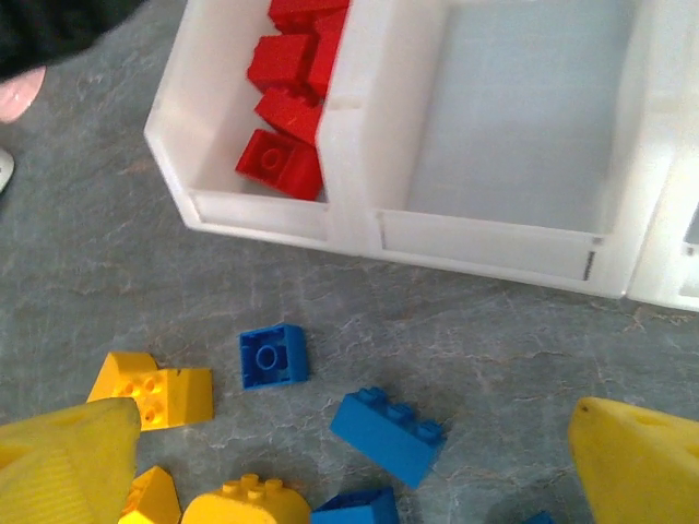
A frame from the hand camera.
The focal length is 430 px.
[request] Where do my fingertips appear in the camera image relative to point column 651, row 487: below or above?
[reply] The fingertips appear above point column 651, row 487 in the camera image.
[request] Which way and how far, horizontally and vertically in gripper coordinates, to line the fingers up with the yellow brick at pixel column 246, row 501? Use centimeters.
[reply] The alignment correction needed for the yellow brick at pixel column 246, row 501 in the gripper's frame is 5.5 centimeters to the left and 13.1 centimeters down.
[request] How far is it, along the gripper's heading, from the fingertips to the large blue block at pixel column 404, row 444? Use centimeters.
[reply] The large blue block at pixel column 404, row 444 is 6.5 centimeters ahead.
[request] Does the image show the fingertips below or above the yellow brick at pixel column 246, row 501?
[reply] In the image, the fingertips are above the yellow brick at pixel column 246, row 501.
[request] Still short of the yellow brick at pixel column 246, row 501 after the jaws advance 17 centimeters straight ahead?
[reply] nope
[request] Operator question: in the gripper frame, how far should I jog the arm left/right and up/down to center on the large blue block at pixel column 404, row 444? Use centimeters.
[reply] In the end effector's frame, pointing the fingers straight at the large blue block at pixel column 404, row 444 calls for a shift of 2.2 centimeters to the right and 8.5 centimeters down.
